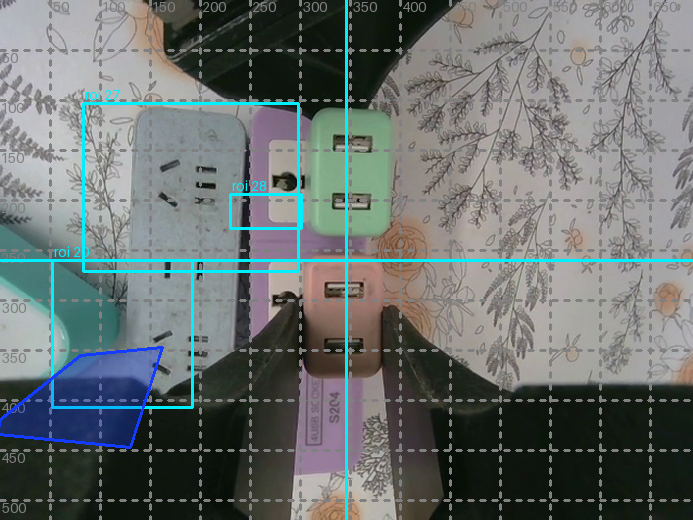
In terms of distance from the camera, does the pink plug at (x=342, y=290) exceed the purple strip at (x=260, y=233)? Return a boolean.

False

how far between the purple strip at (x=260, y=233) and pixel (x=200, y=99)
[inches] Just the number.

2.9

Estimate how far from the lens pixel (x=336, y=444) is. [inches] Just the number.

7.3

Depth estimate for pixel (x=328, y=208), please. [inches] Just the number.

5.3

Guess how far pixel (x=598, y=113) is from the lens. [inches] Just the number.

9.0

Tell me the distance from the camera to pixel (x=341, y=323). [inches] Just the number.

5.3

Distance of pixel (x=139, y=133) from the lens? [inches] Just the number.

6.6

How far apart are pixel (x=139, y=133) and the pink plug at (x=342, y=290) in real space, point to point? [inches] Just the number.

4.2

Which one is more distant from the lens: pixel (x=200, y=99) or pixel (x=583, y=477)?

pixel (x=200, y=99)

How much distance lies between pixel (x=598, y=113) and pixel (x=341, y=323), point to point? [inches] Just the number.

7.6

